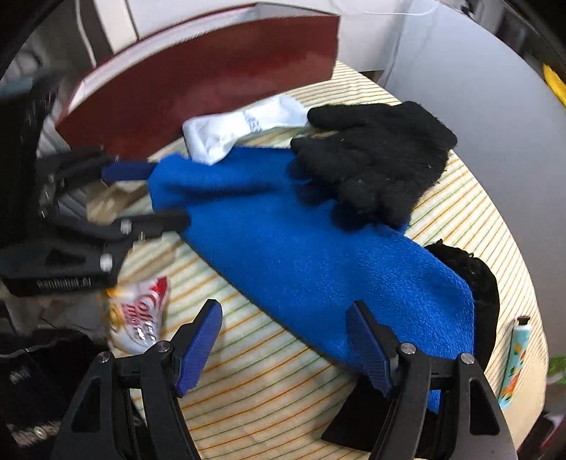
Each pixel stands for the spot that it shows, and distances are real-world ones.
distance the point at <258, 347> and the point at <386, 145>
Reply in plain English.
Somewhere around 18.7 centimeters.
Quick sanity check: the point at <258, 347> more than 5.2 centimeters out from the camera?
Yes.
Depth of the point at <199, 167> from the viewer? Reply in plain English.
15.7 centimeters.
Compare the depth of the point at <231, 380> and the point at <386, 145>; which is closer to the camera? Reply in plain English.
The point at <231, 380>, I think.
